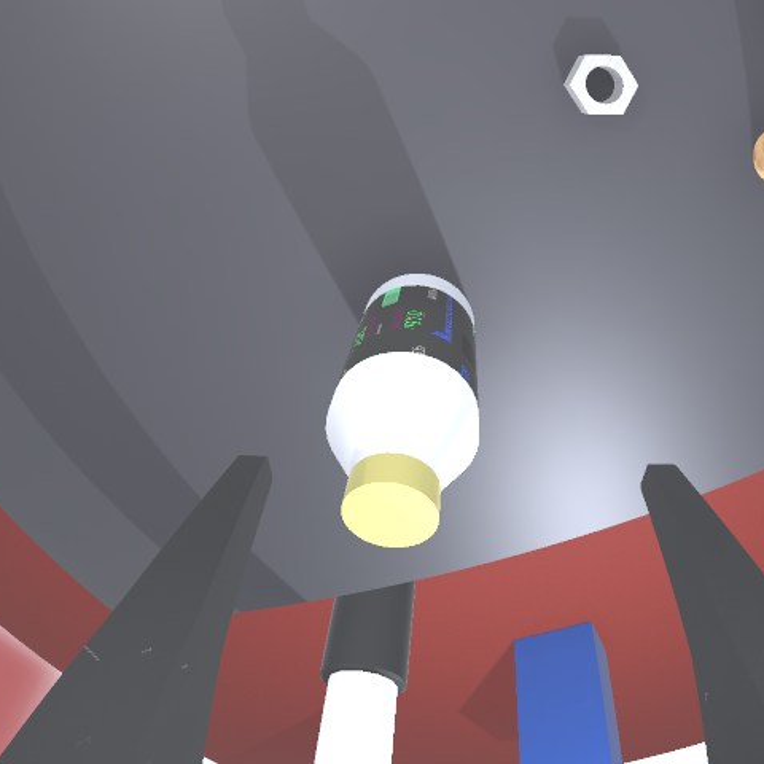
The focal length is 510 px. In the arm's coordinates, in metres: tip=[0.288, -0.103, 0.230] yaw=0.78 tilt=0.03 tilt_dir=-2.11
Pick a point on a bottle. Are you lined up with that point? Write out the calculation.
Bottle: at (406, 409)
Where the gripper would land: (460, 271)
Offset right in the picture ≈ -0.017 m
Offset up in the picture ≈ -0.009 m
Picture right, in the arm's axes = (cos(yaw), sin(yaw)) = (cos(0.78), sin(0.78)) = (0.711, 0.703)
Picture up, in the arm's axes = (-sin(yaw), cos(yaw)) = (-0.703, 0.711)
Move = offset right × picture right + offset up × picture up = -0.017 × (0.711, 0.703) + (-0.009) × (-0.703, 0.711) = (-0.006, -0.018) m
New position = tip + move = (0.288, -0.103) + (-0.006, -0.018) = (0.282, -0.121) m
Length of the move = √((-0.006)² + (-0.018)²) = 0.019 m
Lined up (within 0.02 m)? 0.019 < 0.02, so yes
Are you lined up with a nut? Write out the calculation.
Nut: at (618, 75)
Where the gripper would land: (460, 271)
Offset right in the picture ≈ 0.062 m
Offset up in the picture ≈ 0.099 m
Picture right, in the arm's axes = (cos(yaw), sin(yaw)) = (cos(0.78), sin(0.78)) = (0.711, 0.703)
Picture up, in the arm's axes = (-sin(yaw), cos(yaw)) = (-0.703, 0.711)
Move = offset right × picture right + offset up × picture up = 0.062 × (0.711, 0.703) + 0.099 × (-0.703, 0.711) = (-0.026, 0.114) m
New position = tip + move = (0.288, -0.103) + (-0.026, 0.114) = (0.262, 0.011) m
Length of the move = √((-0.026)² + 0.114²) = 0.117 m
Lined up (within 0.02 m)? 0.117 ≥ 0.02, so no
